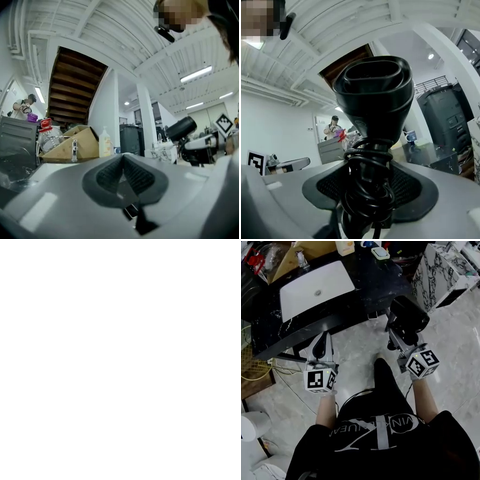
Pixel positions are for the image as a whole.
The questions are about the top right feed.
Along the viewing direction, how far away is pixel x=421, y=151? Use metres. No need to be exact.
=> 0.34 m
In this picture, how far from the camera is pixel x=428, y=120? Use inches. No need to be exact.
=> 37 in
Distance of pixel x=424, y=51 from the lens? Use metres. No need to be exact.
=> 3.70 m
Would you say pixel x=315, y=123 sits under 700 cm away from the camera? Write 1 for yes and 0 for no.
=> 1
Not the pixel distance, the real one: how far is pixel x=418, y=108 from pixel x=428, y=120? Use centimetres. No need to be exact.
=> 31 cm
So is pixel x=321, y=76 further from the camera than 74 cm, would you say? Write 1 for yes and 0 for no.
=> 1
